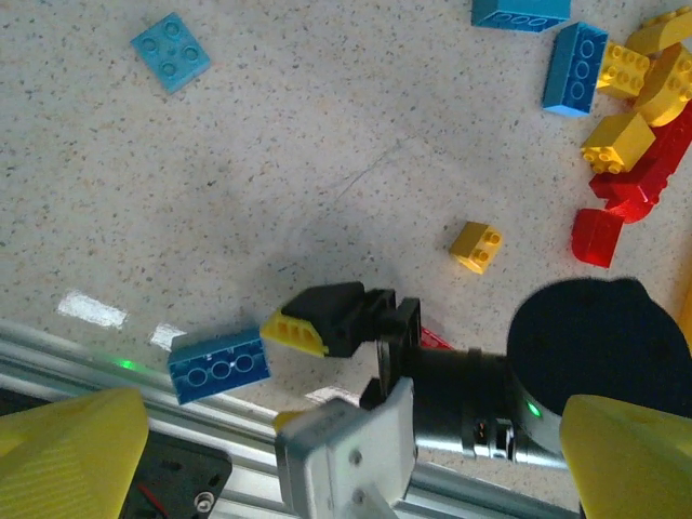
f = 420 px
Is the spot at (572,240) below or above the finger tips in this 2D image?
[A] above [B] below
[A]
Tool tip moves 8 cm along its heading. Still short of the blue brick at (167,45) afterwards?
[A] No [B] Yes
[B]
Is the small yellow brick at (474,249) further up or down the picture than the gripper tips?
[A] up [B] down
[A]
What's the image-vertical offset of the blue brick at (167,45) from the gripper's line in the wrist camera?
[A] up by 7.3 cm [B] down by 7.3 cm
[A]
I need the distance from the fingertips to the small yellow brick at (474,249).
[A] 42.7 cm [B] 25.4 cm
[B]
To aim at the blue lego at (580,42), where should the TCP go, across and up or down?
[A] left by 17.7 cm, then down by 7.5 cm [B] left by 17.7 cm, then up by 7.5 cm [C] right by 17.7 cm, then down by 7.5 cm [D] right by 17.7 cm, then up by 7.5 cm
[D]
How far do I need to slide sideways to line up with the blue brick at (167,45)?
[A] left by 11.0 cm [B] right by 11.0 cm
[A]
